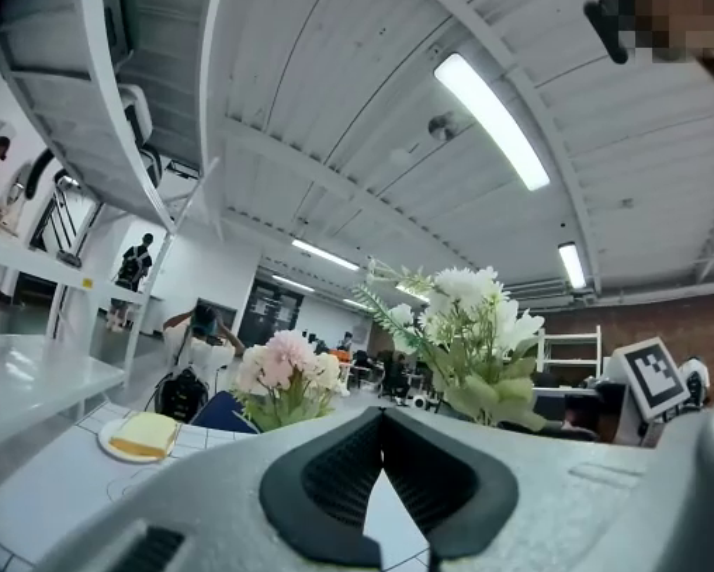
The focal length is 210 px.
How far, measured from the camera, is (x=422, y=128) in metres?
1.601

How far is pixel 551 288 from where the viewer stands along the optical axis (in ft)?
9.587

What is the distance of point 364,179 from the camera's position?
2.390 m

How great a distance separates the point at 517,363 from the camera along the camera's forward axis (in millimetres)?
163

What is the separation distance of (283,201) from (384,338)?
322.0cm

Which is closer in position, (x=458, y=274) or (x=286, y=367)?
(x=458, y=274)

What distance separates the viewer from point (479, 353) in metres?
0.200

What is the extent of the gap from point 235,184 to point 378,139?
2347mm

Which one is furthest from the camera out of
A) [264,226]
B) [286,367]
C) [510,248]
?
[264,226]

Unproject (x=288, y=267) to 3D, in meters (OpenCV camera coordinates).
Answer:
(-1.678, -0.459, 5.172)

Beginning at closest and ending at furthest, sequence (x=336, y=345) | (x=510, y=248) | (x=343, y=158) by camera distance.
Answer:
(x=343, y=158) → (x=510, y=248) → (x=336, y=345)

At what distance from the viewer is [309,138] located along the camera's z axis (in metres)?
2.004

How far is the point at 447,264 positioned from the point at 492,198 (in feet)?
4.530

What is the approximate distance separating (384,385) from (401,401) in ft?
1.668

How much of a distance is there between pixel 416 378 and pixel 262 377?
4.614 m

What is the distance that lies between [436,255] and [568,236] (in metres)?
1.898

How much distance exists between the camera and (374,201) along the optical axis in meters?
2.580

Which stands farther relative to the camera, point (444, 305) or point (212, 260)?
point (212, 260)

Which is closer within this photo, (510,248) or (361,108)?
(361,108)

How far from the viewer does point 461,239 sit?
288.9 cm

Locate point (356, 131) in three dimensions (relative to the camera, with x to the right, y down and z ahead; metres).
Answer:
(-0.035, -1.481, 1.812)

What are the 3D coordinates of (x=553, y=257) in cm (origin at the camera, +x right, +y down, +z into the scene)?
(297.4, -49.6, 247.0)

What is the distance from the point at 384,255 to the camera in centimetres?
396.6
